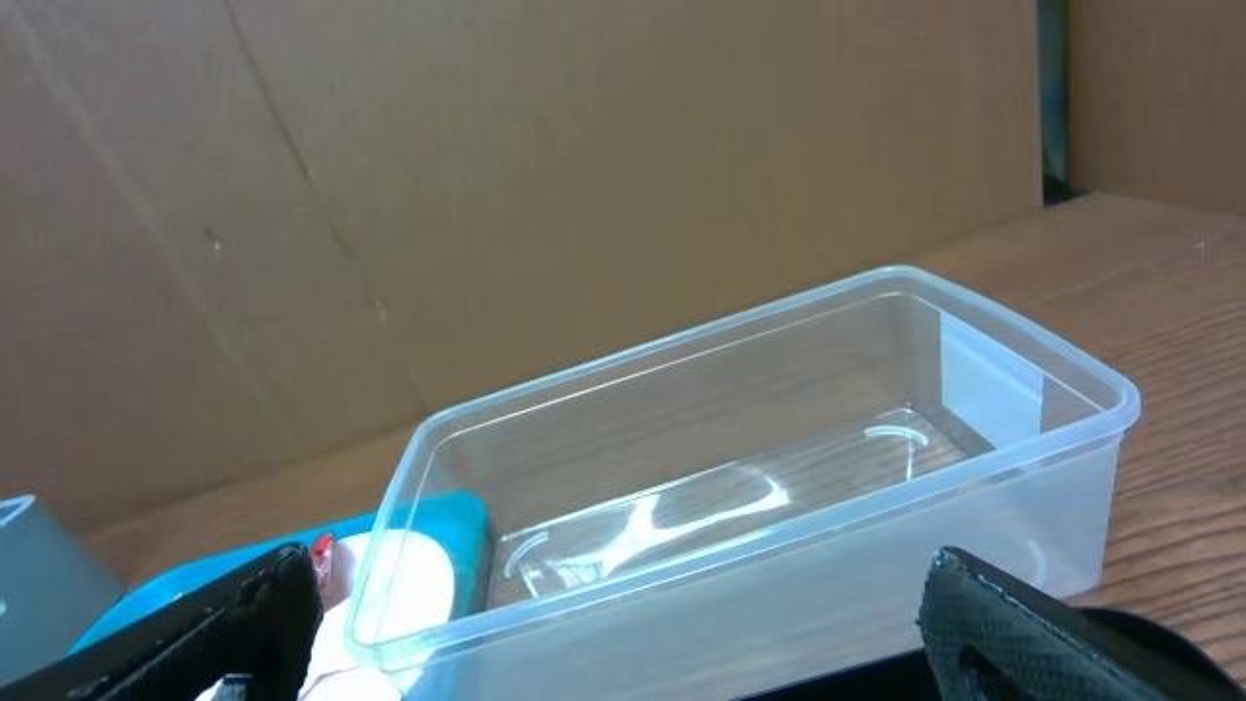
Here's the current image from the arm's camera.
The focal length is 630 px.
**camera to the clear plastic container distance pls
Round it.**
Approximately 39 cm.

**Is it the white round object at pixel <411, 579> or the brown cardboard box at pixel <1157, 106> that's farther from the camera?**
Looks like the brown cardboard box.

